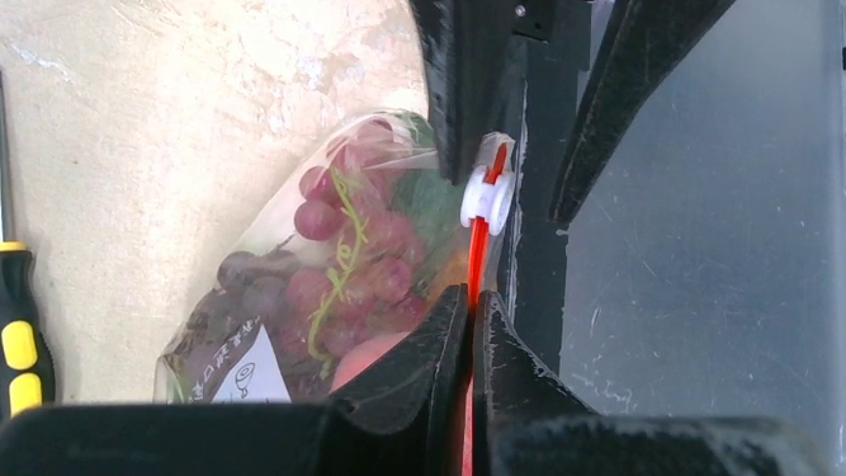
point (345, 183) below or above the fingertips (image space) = above
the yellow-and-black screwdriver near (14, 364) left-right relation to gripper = left
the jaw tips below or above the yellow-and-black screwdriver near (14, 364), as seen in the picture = above
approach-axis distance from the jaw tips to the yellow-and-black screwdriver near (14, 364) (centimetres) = 4
